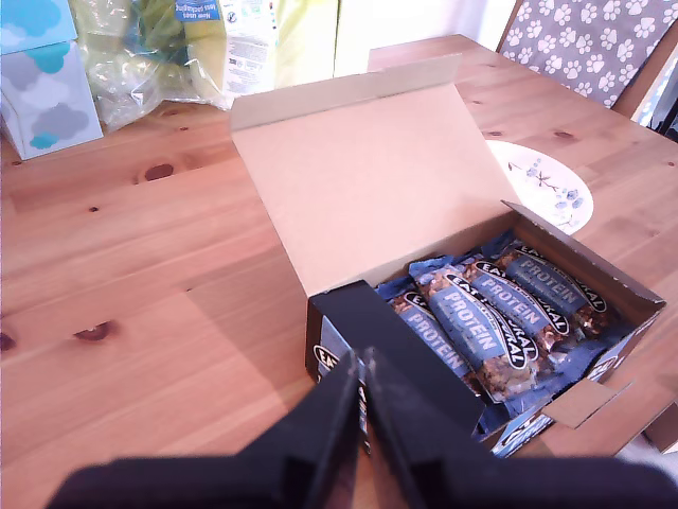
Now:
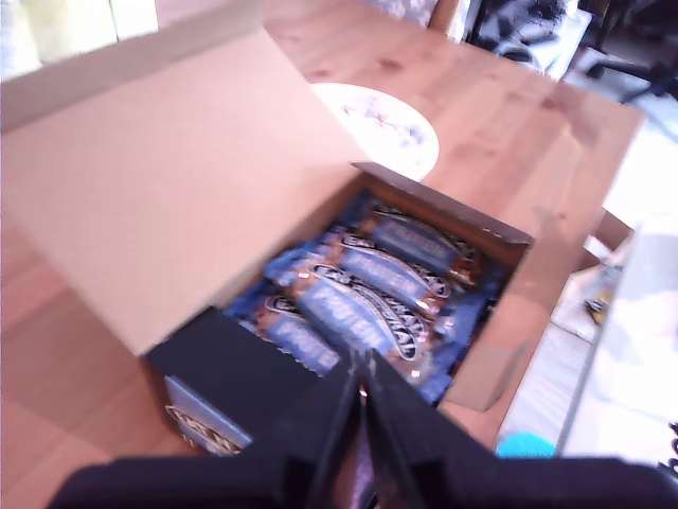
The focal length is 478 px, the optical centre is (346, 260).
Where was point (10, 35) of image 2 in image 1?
[261, 67]
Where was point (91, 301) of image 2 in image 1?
[286, 250]
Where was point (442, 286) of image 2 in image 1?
[564, 325]
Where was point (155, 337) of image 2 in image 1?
[320, 288]
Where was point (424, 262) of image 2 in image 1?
[550, 301]
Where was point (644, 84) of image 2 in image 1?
out of view
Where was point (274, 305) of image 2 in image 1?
[410, 299]
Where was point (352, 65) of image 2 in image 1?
[526, 131]
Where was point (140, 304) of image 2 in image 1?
[316, 262]
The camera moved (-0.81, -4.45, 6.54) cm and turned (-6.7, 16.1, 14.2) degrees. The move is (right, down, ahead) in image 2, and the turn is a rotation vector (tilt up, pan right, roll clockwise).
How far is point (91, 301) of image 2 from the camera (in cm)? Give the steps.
Same point in image 1: (286, 250)
Lens distortion: small
With the camera's turn undone = (286, 250) rotated by (6.7, -16.1, -14.2) degrees = (133, 225)
Disparity in y = 225 − 301 = -76 px
Pixels from centre = 225 − 260 = -35 px
Depth = (focal length × move down − pixels from centre × move ahead) ÷ disparity = (478 × (-4.45) − (-35) × 6.54) ÷ (-76) = (-2127.1 − (-228.9)) ÷ (-76) = -1898.2 ÷ (-76) = 25.0 cm
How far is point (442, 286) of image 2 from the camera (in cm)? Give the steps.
Same point in image 1: (564, 325)
Lens distortion: small
With the camera's turn undone = (564, 325) rotated by (6.7, -16.1, -14.2) degrees = (419, 231)
Disparity in y = 231 − 286 = -55 px
Pixels from centre = 231 − 260 = -29 px
Depth = (focal length × move down − pixels from centre × move ahead) ÷ disparity = (478 × (-4.45) − (-29) × 6.54) ÷ (-55) = (-2127.1 − (-189.66)) ÷ (-55) = -1937.44 ÷ (-55) = 35.2 cm
